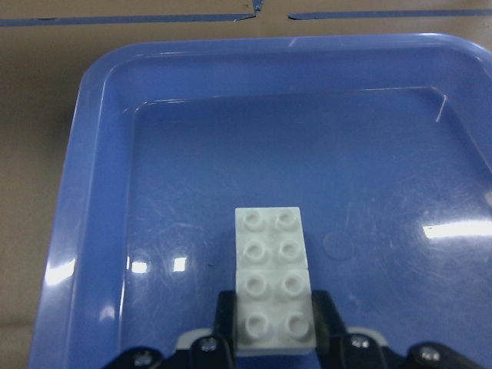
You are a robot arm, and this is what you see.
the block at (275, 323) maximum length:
65 millimetres
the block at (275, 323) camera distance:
143 millimetres
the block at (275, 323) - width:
31 millimetres
